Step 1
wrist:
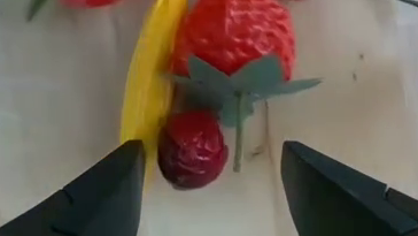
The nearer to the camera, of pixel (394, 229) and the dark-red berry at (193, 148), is pixel (394, 229).
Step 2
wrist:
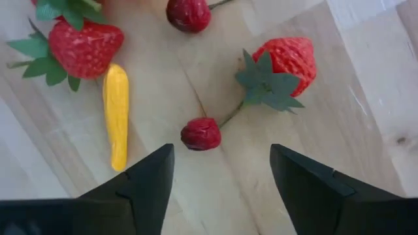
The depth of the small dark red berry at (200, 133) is 11.6cm.
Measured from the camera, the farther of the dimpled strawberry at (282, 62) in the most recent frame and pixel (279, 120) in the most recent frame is pixel (279, 120) in the most recent frame.
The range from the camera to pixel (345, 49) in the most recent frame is 11.9cm.
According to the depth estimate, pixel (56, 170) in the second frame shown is 14.6cm from the camera.
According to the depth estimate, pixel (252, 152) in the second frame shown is 13.4cm from the camera.
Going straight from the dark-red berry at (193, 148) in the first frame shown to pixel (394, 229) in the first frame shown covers 5.0cm.
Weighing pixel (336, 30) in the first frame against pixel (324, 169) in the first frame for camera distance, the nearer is pixel (324, 169) in the first frame.
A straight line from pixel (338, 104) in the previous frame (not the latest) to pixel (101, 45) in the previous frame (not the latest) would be 7.6cm long.
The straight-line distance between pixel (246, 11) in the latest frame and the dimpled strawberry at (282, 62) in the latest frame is 4.4cm.
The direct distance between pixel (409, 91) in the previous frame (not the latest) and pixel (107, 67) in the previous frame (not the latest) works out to 9.5cm.
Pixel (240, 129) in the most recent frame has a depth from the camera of 13.2cm.
